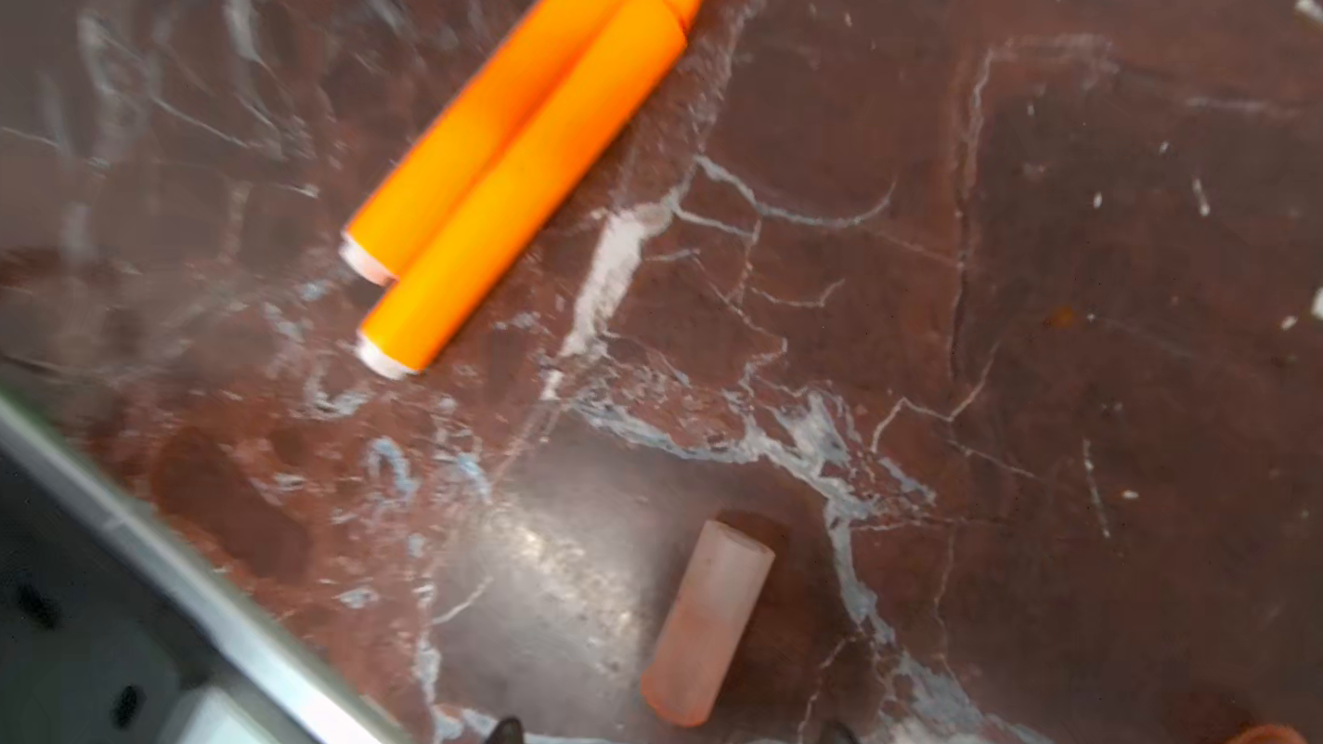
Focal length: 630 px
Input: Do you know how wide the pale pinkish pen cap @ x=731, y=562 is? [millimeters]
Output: around 15 mm
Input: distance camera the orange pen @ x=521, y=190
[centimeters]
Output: around 13.8 cm
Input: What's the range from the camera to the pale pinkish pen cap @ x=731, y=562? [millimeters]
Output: around 127 mm
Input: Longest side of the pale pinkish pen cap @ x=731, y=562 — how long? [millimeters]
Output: around 39 mm
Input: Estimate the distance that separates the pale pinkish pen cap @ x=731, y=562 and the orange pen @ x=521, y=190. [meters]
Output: around 0.087 m
